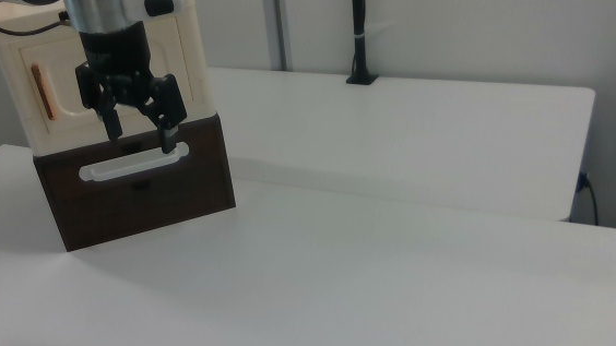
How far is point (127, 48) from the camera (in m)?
0.765
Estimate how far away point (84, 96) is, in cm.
86.4
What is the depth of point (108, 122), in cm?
87.7
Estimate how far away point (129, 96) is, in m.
0.807
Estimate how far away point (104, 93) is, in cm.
83.2
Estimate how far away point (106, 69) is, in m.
0.775
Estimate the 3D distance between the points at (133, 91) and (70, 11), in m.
0.117
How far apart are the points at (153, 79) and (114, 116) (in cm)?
11.4
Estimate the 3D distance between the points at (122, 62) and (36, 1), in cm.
13.8
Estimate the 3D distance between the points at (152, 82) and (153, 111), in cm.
3.8
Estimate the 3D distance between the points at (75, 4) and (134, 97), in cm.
12.8
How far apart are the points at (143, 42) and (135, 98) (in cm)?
6.9
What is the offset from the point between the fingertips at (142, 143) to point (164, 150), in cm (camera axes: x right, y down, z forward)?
3.4, 1.2, -3.3
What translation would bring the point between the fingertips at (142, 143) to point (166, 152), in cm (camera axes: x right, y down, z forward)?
3.7, 1.5, -3.1
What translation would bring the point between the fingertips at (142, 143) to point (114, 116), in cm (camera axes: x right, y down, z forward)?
-3.9, -3.7, 0.5
